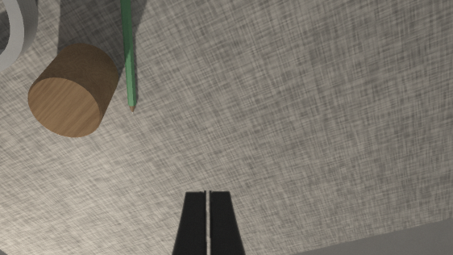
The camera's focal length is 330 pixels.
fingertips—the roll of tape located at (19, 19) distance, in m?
0.197 m

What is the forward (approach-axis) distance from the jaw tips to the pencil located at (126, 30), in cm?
16.8 cm

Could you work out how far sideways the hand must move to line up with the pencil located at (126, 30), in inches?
left 2.3 in

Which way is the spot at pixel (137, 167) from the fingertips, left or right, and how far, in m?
left 0.067 m

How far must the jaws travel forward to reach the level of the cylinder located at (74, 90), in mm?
119 mm

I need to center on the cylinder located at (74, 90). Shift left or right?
left

